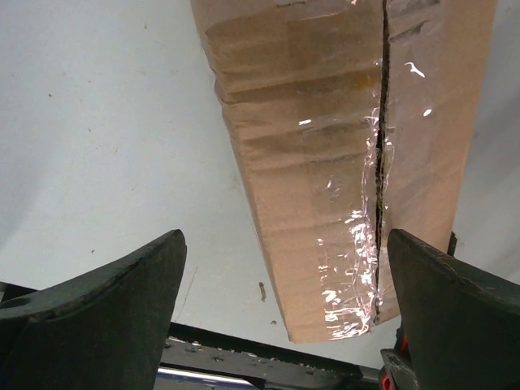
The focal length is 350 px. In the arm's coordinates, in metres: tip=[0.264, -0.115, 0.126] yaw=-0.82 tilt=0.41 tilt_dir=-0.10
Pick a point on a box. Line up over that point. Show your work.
Box: pixel (310, 162)
Spot straight below the gripper: (285, 235)
Error right in the image ≈ 0.012 m
Error up in the image ≈ 0.033 m
Image right, in the arm's axes = (cos(yaw), sin(yaw)) = (cos(-0.82), sin(-0.82)) = (0.682, -0.731)
Image up, in the arm's axes = (-sin(yaw), cos(yaw)) = (0.731, 0.682)
Move = error right · image right + error up · image up = 0.012 · (0.682, -0.731) + 0.033 · (0.731, 0.682) = (0.032, 0.014) m
Goal = tip + move = (0.264, -0.115) + (0.032, 0.014) = (0.296, -0.101) m
Distance to move = √(0.032² + 0.014²) = 0.035 m
Lined up already (within 0.02 m)? 0.035 ≥ 0.02, so no
